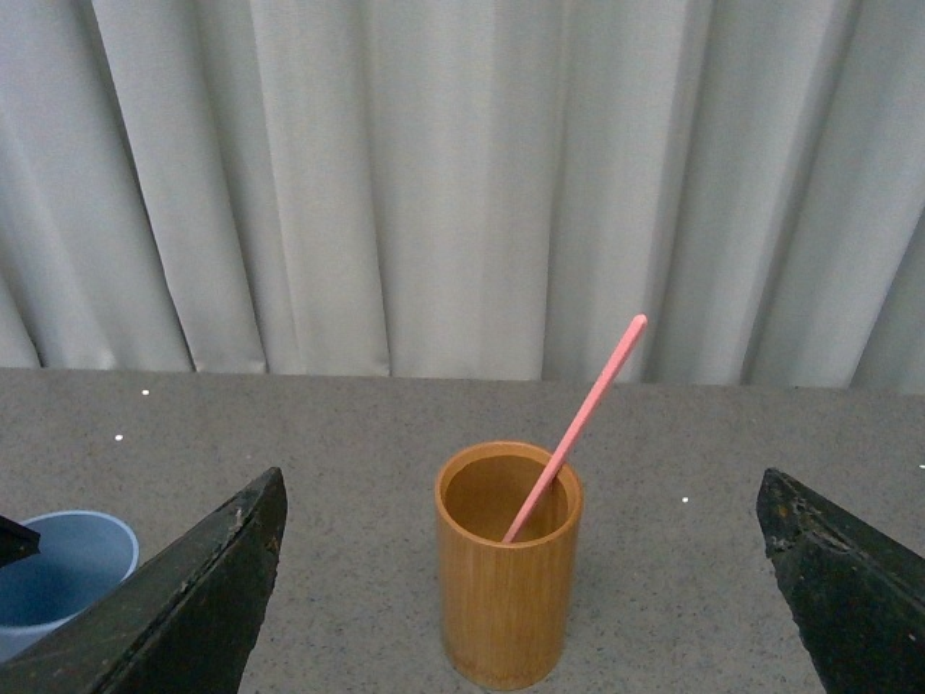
Estimate how far the chopstick sits to the left or right of the gripper tips.
(1) left: 2.2 in (2) right: 2.2 in
2

Which way, up or down in its own camera frame, should the end effector shift to point directly at the holder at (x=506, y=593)?
(1) down (2) up
1

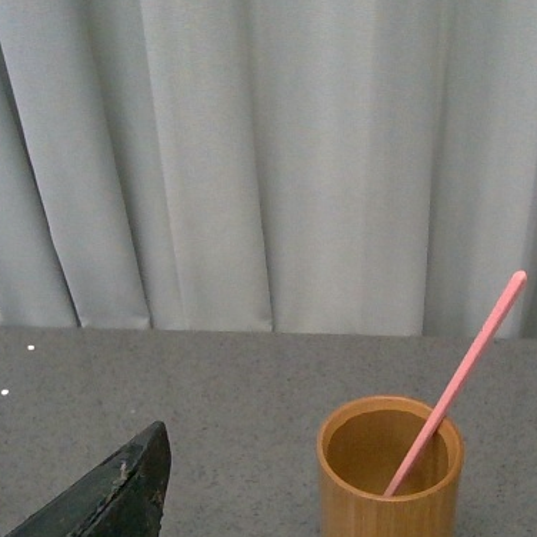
Estimate how far the orange-brown holder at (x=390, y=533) sits to the left or right of the gripper tips.
right: 0.6 in

Which way, up or down in its own camera frame, should the end effector shift to point directly at the orange-brown holder?
(1) down (2) up
1

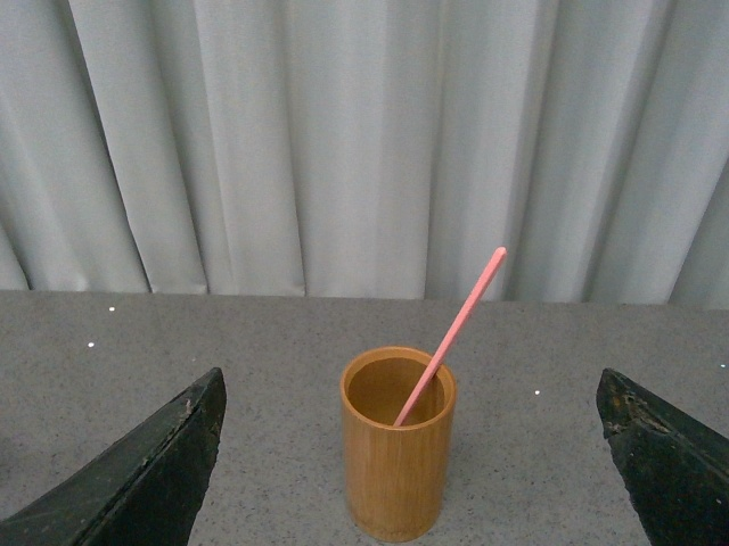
Which way, up or down in its own camera frame, should the end effector shift to point directly at the holder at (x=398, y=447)?
(1) down (2) up
1

